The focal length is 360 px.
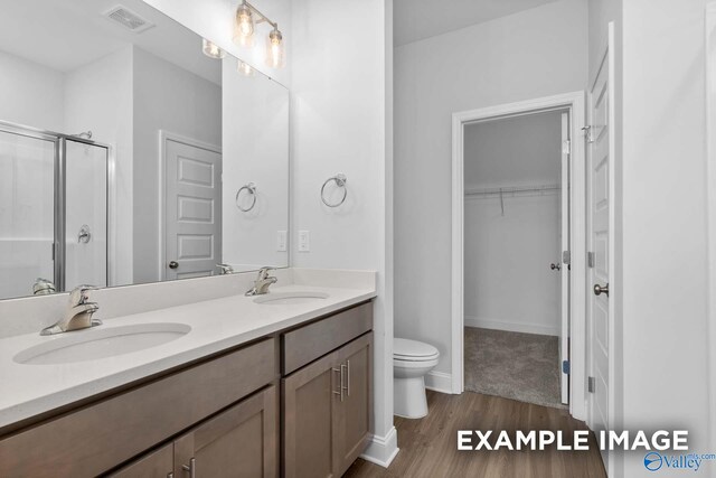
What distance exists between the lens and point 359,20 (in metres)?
1.88

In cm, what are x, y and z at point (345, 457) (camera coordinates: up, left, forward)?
(-94, 6, 154)

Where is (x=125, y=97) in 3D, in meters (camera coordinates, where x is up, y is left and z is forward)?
(0.52, 0.85, 1.31)

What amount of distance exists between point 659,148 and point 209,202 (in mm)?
1876

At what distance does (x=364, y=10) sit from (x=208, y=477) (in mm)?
2076

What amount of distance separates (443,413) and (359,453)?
0.80m

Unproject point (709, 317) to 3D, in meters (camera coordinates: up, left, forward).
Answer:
(-0.29, -1.28, 1.30)

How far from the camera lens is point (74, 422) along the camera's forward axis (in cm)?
66

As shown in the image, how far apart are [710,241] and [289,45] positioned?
7.18 ft

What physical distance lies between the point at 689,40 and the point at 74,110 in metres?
2.19

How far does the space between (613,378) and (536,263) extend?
2.64m

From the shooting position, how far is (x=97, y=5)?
49.1 inches

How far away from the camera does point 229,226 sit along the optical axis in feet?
5.83

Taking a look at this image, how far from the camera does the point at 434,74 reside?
2.73 meters

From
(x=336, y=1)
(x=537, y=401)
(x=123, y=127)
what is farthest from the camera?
(x=537, y=401)

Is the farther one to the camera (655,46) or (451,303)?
(451,303)

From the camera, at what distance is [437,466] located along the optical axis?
1.76 meters

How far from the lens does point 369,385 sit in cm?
177

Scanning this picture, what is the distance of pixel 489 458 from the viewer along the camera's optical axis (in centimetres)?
183

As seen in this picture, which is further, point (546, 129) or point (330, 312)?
point (546, 129)

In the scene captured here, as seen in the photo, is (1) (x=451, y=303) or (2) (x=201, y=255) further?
(1) (x=451, y=303)

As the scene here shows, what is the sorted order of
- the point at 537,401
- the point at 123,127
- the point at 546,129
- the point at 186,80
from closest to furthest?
the point at 123,127
the point at 186,80
the point at 537,401
the point at 546,129

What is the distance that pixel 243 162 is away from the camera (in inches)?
73.0
